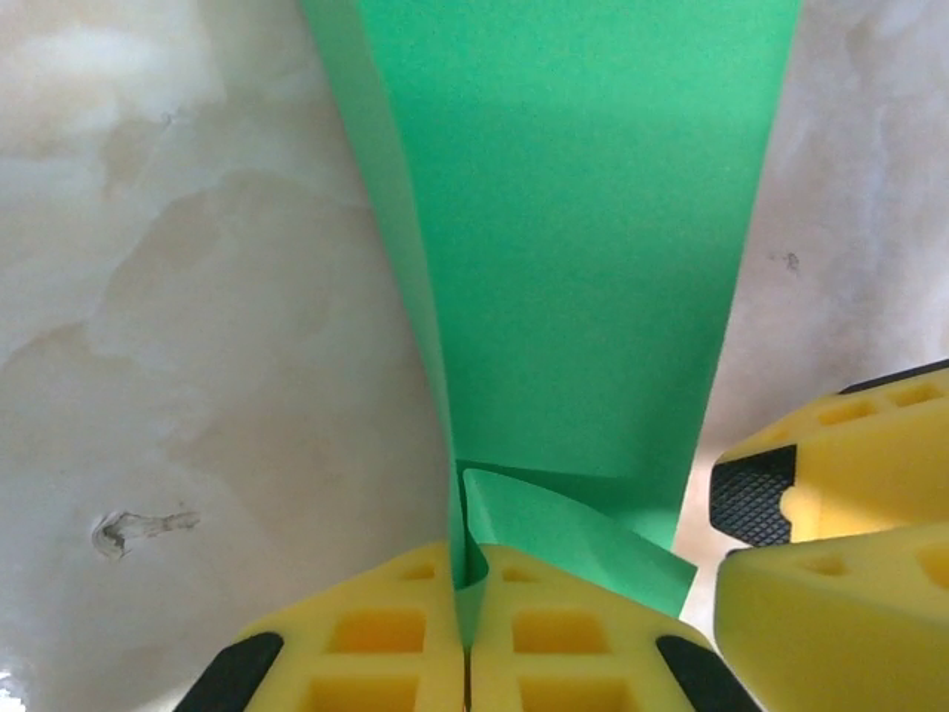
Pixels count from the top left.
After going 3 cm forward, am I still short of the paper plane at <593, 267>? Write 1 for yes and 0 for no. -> 0
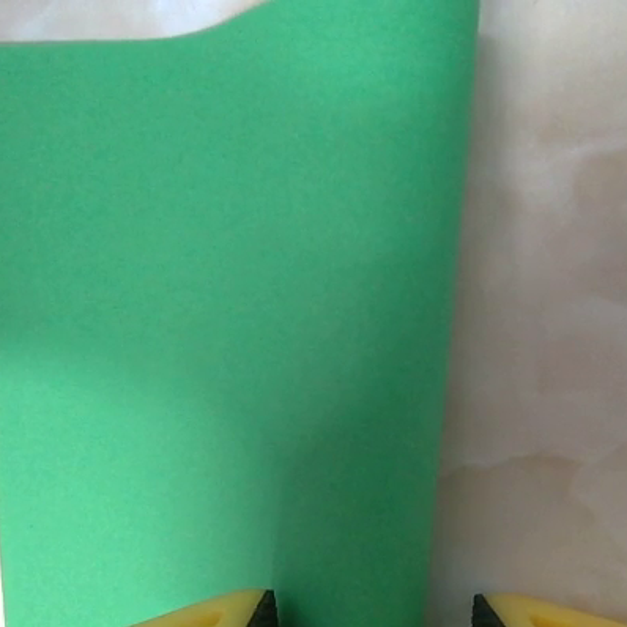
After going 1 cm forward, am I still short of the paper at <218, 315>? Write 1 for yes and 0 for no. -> 1
